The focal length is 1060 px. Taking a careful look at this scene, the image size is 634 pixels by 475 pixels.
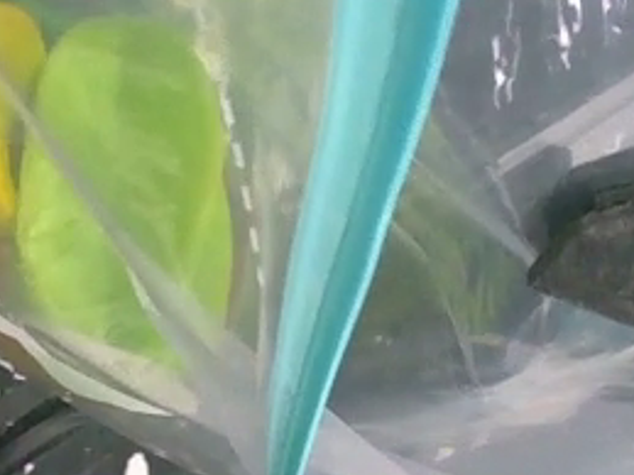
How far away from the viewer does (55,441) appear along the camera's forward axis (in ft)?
1.238

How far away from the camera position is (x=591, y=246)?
134 mm

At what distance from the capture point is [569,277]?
139 mm

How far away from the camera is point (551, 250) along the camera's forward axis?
138mm

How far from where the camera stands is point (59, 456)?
38.0 centimetres
